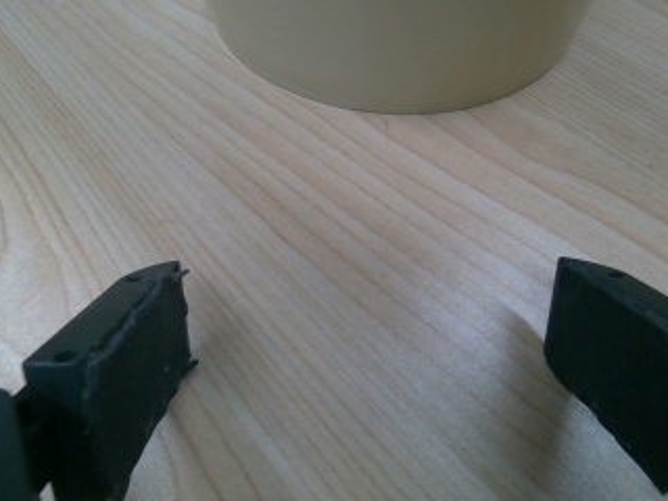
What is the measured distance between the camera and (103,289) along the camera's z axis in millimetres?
109

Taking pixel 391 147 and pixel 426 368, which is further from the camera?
pixel 391 147

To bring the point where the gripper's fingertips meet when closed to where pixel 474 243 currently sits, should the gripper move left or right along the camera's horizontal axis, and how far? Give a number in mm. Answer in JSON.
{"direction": "right", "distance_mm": 28}

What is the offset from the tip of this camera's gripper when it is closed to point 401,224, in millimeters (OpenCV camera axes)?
(10, -13, 7)

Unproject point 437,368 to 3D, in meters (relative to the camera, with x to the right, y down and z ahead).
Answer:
(0.023, 0.026, 0.101)

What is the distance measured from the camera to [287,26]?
4.78 inches

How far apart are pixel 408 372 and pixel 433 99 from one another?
79 mm

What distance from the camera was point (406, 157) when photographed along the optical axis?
13.0 cm

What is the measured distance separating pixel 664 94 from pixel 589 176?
0.046m

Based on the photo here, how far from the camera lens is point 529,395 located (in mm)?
98

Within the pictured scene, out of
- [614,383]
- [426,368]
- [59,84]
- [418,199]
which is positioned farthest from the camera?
[59,84]

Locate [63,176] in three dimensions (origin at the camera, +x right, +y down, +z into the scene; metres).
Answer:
(-0.076, -0.021, 0.125)

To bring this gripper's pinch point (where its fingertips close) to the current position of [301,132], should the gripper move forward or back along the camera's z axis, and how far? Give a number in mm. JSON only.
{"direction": "forward", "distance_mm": 21}

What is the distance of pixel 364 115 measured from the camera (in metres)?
0.137

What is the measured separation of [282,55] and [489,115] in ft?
0.211

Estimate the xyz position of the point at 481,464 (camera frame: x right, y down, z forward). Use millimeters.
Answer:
(30, 43, 91)

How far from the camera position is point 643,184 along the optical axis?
12.6 centimetres

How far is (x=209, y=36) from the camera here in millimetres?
155

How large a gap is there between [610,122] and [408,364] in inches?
3.92

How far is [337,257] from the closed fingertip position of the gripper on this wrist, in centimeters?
0.8

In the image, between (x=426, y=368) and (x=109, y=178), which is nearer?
(x=426, y=368)

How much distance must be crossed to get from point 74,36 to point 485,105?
0.460 feet

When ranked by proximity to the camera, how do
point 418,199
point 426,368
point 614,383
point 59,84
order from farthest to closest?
point 59,84, point 418,199, point 426,368, point 614,383

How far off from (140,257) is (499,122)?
109 mm

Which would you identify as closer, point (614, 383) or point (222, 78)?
point (614, 383)

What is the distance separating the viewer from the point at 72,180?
12.5cm

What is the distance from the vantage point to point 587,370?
7.6 cm
